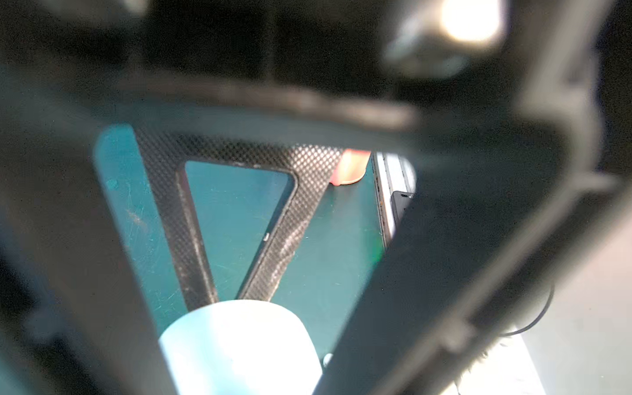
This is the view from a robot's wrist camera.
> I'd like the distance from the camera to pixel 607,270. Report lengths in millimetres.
487 mm
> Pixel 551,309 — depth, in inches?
16.2 in
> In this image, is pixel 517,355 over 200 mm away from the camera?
yes
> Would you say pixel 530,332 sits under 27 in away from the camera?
yes
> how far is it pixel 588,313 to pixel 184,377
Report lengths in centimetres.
52.1 cm
